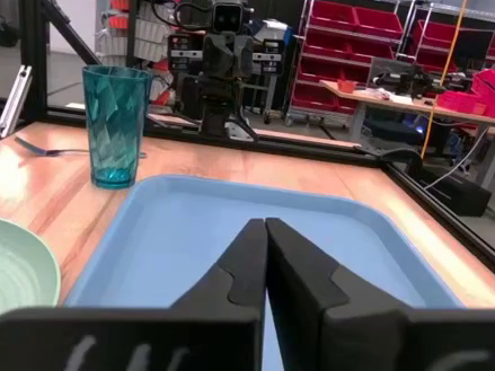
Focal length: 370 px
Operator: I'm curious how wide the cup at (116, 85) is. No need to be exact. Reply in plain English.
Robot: It measures about 71 mm.
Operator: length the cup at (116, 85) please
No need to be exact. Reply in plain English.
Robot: About 164 mm.
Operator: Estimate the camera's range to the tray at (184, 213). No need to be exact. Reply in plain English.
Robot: The depth is 462 mm.
